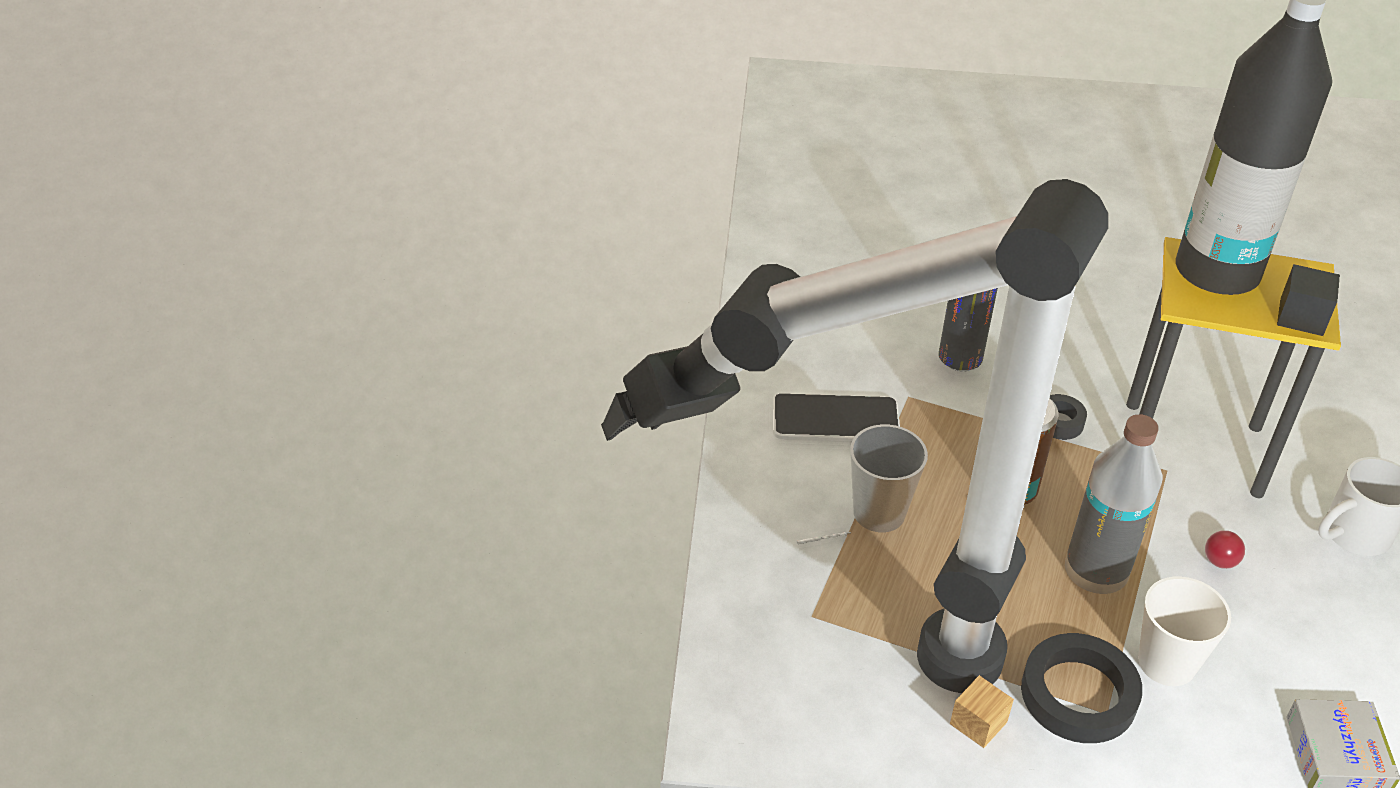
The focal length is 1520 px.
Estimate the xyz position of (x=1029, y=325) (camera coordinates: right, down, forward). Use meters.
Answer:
(0.252, -0.052, 1.164)

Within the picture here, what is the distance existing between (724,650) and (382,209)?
2197mm

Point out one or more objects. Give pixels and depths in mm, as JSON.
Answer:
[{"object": "phone", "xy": [830, 415], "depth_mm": 1727}]

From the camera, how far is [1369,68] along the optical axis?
13.075 ft

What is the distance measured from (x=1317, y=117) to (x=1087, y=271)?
0.54 metres

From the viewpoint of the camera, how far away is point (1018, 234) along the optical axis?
1.10 meters

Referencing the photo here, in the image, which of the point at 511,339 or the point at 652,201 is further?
the point at 652,201

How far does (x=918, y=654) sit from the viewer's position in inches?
58.47

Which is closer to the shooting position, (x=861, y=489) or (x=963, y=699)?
(x=963, y=699)

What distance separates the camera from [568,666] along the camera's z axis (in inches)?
100.68

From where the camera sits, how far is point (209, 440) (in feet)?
9.57

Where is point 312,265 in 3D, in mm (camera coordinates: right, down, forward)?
(-842, -279, 3303)

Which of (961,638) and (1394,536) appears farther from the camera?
(1394,536)

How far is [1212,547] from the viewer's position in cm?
157.1

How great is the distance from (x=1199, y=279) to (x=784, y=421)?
0.47m

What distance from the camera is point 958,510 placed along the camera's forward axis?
64.48 inches

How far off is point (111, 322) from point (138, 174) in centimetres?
52.5

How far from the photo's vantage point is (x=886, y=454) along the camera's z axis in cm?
161.6
